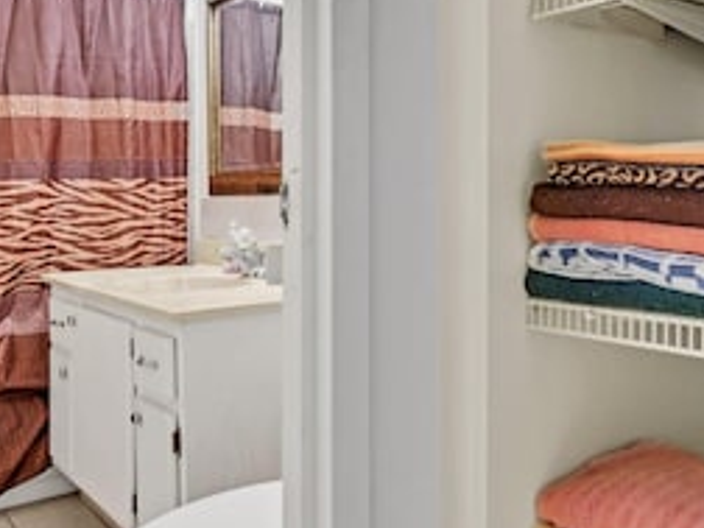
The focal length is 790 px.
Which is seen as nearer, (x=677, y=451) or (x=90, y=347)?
(x=677, y=451)

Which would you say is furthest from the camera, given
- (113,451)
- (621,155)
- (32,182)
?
(32,182)

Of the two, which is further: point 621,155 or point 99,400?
point 99,400

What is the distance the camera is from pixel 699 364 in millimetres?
1139

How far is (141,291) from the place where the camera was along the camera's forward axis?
8.59 ft

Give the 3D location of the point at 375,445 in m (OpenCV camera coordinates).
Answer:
(0.03, 0.21, 0.96)

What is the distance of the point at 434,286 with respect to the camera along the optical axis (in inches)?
36.5

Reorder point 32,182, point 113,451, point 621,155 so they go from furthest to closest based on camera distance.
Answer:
1. point 32,182
2. point 113,451
3. point 621,155

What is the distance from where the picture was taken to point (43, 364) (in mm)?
3044

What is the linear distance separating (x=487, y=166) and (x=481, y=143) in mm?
27

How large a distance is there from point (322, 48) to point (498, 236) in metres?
0.30

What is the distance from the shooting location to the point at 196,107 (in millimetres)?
3262

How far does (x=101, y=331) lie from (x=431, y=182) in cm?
186

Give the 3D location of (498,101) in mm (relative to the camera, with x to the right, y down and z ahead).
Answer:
(176, -192, 902)

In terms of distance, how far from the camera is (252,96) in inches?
116

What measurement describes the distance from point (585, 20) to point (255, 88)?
211 cm

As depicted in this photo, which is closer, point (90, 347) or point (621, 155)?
point (621, 155)

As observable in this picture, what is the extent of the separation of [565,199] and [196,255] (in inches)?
101

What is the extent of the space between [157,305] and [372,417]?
132 centimetres

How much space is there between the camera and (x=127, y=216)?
10.4 ft

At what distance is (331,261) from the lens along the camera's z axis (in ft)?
2.99

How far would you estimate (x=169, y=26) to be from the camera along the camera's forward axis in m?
3.18

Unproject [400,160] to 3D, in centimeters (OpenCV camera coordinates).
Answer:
(6, -12, 92)
